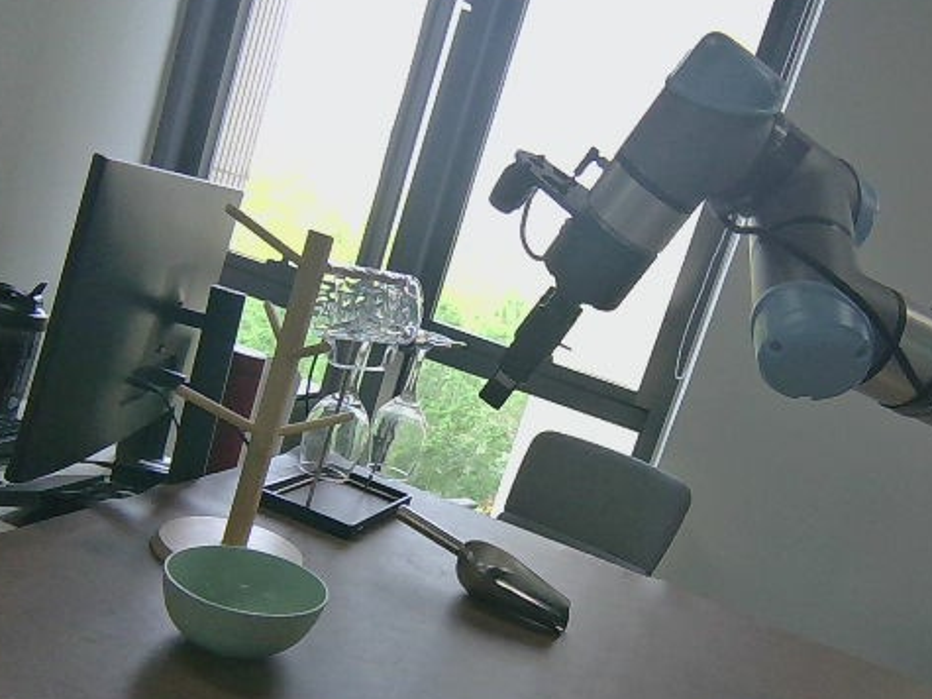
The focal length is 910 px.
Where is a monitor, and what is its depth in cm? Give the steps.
Pixel: (154, 226)
Edges: (89, 457), (168, 174)
Apparent size = √((168 - 89)² + (457 - 174)²) = 294 px
Actual size ≈ 31.8 cm
Depth = focal length × actual size / apparent size = 910 × 31.8 / 294 = 98.4 cm
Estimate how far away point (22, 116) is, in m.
2.25
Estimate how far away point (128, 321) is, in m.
0.98
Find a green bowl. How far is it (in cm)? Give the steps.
Pixel: (246, 623)
Edges: (165, 601), (326, 601)
Apparent size = 326 - 165 = 161 px
Actual size ≈ 13.1 cm
Depth = focal length × actual size / apparent size = 910 × 13.1 / 161 = 74.0 cm
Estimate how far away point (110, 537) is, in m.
0.88
